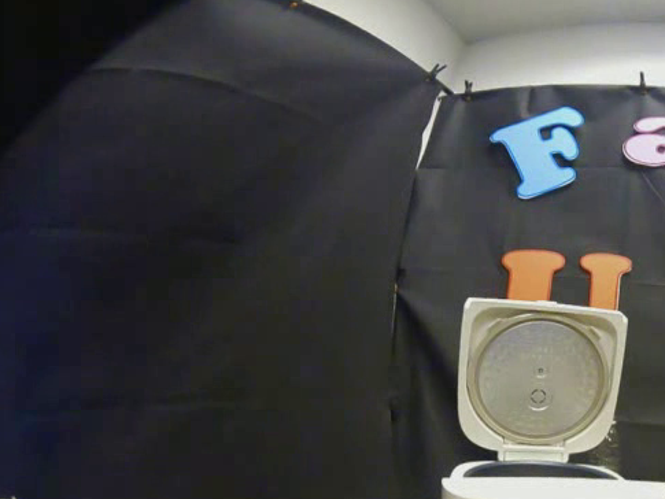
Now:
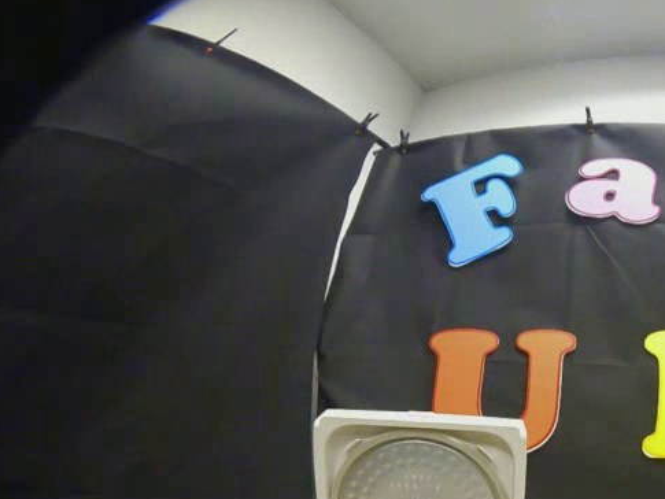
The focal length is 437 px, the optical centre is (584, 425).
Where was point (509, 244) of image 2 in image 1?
[572, 183]
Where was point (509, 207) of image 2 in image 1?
[572, 152]
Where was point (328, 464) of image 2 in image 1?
[471, 338]
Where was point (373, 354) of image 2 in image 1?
[450, 268]
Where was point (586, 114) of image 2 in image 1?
[639, 77]
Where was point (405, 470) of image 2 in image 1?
[533, 344]
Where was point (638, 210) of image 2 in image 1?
out of view
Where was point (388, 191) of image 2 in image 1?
[456, 132]
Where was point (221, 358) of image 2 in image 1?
[314, 270]
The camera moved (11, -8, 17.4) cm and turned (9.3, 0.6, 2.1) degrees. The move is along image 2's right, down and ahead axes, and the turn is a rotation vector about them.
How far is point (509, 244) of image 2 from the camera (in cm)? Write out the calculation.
In image 1: (572, 183)
Lens distortion: too large to triangulate
Estimated depth: about 91.7 cm
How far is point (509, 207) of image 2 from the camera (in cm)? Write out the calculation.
In image 1: (572, 152)
Lens distortion: too large to triangulate
Estimated depth: about 92.1 cm
